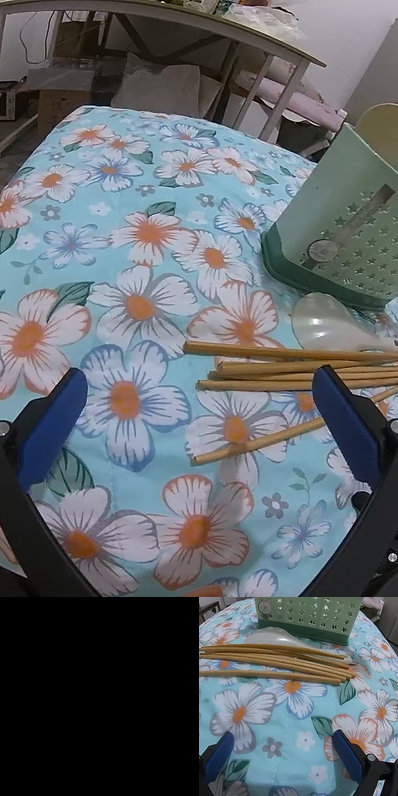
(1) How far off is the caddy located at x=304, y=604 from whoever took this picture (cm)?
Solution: 14.8
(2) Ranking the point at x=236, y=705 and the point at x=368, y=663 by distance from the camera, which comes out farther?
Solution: point at x=368, y=663
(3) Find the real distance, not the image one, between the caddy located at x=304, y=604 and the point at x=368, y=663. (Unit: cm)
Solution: 13.4
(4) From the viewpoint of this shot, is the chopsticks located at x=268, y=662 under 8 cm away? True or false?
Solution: false
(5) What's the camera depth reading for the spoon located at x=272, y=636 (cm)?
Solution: 16.1
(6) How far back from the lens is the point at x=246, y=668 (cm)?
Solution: 14.0
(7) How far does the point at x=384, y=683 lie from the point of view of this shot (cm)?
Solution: 14.9
